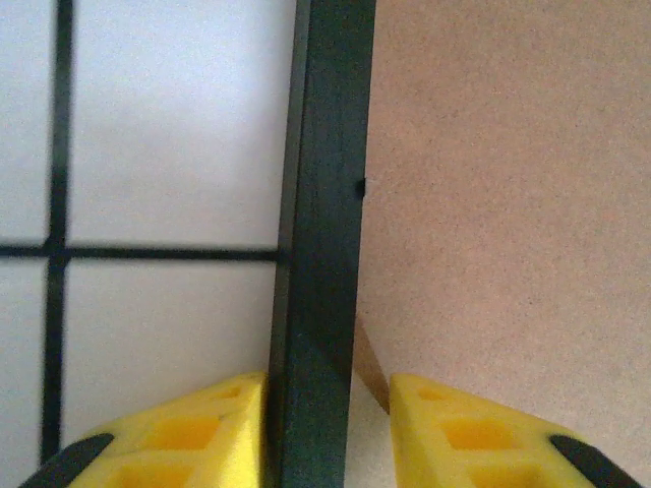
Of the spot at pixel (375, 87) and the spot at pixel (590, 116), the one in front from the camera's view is the spot at pixel (375, 87).
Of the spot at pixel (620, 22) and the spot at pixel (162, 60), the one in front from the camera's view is the spot at pixel (162, 60).
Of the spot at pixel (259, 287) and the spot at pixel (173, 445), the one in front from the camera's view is the spot at pixel (173, 445).
